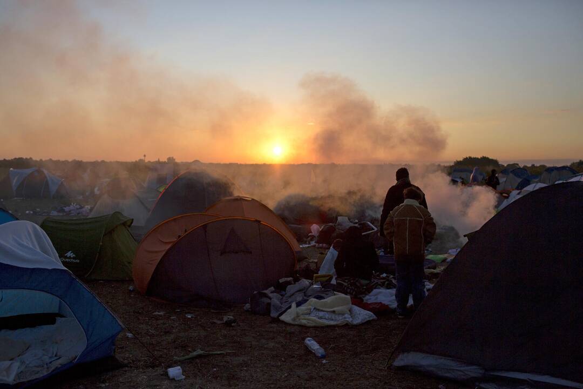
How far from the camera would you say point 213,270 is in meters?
7.62

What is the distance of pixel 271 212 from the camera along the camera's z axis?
11.1 metres

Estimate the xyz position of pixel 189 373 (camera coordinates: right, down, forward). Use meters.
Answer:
(-1.06, 1.85, 4.93)

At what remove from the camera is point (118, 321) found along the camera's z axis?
4938 mm

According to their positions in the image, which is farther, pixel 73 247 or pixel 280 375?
pixel 73 247

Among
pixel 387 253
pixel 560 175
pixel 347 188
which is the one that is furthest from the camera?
pixel 560 175

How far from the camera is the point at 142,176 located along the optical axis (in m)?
48.8

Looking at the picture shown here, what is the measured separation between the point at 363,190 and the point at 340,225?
3.54 metres

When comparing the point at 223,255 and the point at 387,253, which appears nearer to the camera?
the point at 223,255

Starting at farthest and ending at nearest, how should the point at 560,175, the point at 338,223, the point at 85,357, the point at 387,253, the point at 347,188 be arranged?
the point at 560,175 → the point at 347,188 → the point at 338,223 → the point at 387,253 → the point at 85,357

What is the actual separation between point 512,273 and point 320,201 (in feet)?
34.1

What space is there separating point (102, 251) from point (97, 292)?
120 centimetres

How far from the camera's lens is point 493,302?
182 inches

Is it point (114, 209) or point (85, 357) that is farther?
point (114, 209)

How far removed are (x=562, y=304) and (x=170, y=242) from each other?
226 inches

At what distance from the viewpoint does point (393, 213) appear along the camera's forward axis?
262 inches

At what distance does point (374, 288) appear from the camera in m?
7.99

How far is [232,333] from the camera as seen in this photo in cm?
631

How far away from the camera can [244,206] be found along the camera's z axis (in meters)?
10.5

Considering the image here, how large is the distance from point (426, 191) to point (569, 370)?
12487mm

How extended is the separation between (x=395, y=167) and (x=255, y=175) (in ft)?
69.8

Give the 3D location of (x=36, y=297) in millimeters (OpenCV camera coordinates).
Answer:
(-3339, 1349, 6246)

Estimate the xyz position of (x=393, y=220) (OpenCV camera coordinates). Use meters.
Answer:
(1.42, 0.37, 6.66)
